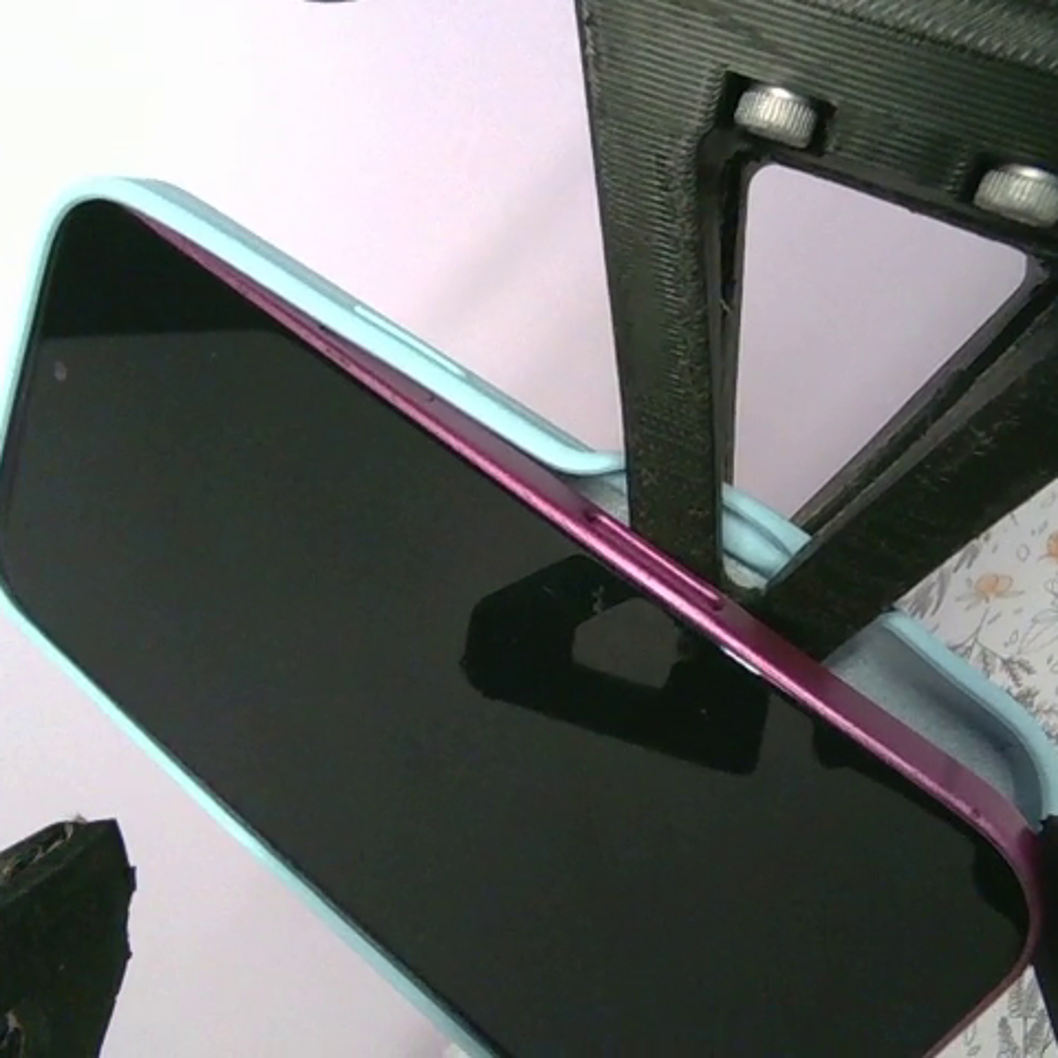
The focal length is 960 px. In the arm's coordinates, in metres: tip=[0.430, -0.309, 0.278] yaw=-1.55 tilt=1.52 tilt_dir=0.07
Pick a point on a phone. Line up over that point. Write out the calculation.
Phone: at (455, 728)
Spot straight below the gripper: (765, 1023)
Error right in the picture ≈ -0.011 m
Error up in the picture ≈ 0.020 m
Picture right, in the arm's axes = (cos(yaw), sin(yaw)) = (cos(-1.55), sin(-1.55)) = (0.021, -1.000)
Picture up, in the arm's axes = (-sin(yaw), cos(yaw)) = (1.000, 0.021)
Move = error right · picture right + error up · picture up = -0.011 · (0.021, -1.000) + 0.020 · (1.000, 0.021) = (0.020, 0.011) m
New position = tip + move = (0.430, -0.309) + (0.020, 0.011) = (0.450, -0.298) m
Length of the move = √(0.020² + 0.011²) = 0.023 m
Lined up to begin with (within 0.02 m)? 0.023 ≥ 0.02, so no
